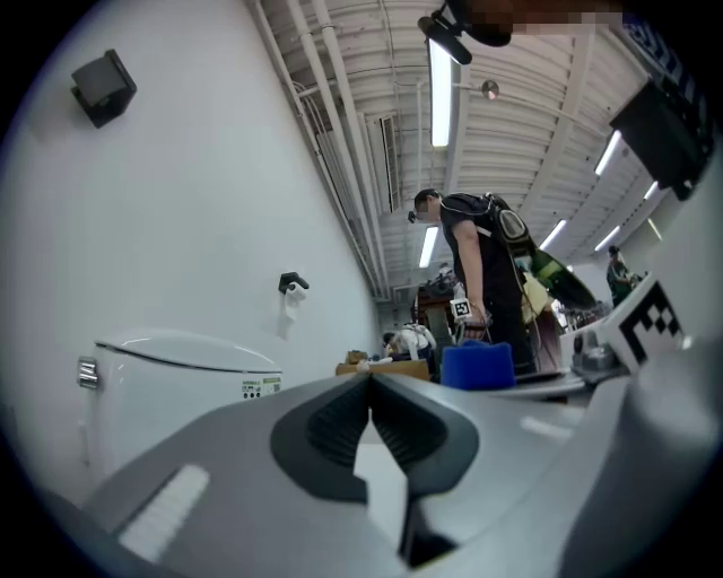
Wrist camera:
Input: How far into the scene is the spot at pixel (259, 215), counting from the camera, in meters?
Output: 0.754 meters, roughly.
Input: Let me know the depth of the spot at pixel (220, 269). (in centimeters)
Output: About 52.7 centimeters from the camera.
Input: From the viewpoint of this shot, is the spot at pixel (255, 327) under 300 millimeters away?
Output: No
